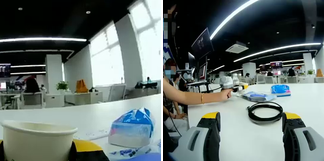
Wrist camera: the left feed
Question: How far into the scene is the blue tissue pack at x=131, y=128, counting from the camera? No need to be exact.
Answer: The blue tissue pack at x=131, y=128 sits about 9 inches away.

Question: camera to the surface at x=57, y=43 distance pls
No need to be exact.
Answer: Looks like 196 inches.

Question: How far is the surface at x=136, y=131 from me, looking through this camera? No need to be exact.
Answer: About 9 inches from the camera.

Question: Along the viewing direction, how far away is the surface at x=130, y=100? No need to be exact.
Answer: Roughly 40 inches from the viewpoint.

